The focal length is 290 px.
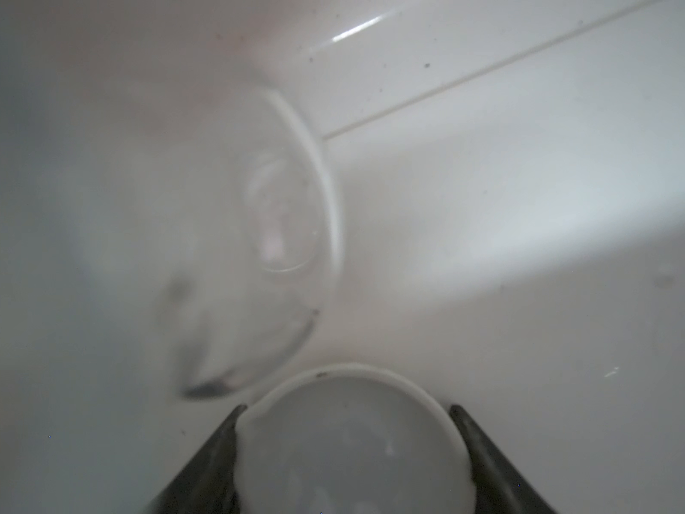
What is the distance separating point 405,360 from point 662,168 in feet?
0.282

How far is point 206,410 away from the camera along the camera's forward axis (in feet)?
0.338

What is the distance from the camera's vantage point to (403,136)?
0.263 ft

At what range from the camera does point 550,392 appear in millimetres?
91

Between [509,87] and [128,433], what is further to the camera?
[128,433]

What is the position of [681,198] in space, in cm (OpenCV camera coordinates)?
(9.2, -1.5, 7.6)

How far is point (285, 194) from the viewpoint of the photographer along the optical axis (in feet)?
0.285

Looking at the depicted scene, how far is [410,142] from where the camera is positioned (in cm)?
8.0

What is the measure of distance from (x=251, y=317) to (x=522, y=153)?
0.093m

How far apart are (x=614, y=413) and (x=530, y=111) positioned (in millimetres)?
92

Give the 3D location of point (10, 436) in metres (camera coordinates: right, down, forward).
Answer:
(-0.131, 0.066, 0.115)

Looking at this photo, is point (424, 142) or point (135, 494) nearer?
point (424, 142)

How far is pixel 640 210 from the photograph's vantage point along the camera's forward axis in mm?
78

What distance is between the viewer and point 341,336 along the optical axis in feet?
0.308

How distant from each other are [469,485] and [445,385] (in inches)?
0.97

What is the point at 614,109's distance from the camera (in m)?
0.074
